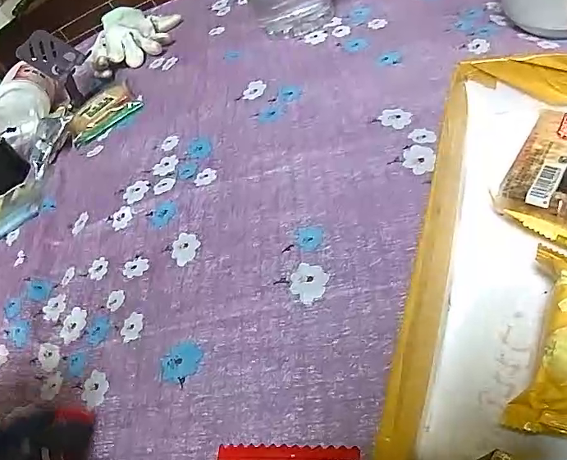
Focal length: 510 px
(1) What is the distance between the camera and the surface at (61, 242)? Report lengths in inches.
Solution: 15.8 in
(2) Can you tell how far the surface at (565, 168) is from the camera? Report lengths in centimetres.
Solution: 23.1 cm
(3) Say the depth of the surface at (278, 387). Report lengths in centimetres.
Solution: 23.8 cm
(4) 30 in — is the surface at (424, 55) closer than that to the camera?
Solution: yes
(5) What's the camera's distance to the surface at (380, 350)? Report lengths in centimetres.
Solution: 23.1 cm
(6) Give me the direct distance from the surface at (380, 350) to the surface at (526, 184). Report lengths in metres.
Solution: 0.113 m
